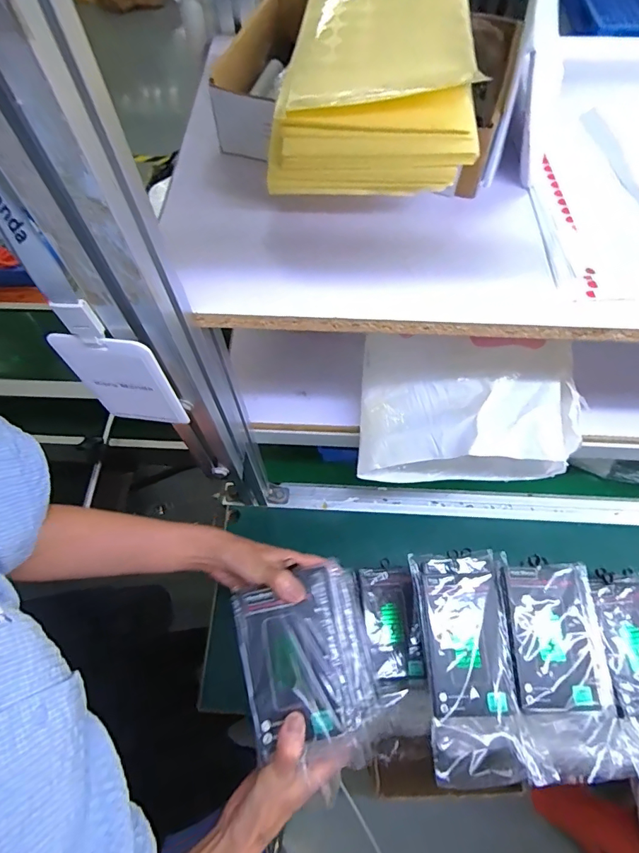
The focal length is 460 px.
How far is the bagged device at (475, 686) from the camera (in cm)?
48.0
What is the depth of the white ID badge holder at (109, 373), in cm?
33.5
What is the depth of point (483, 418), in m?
0.46
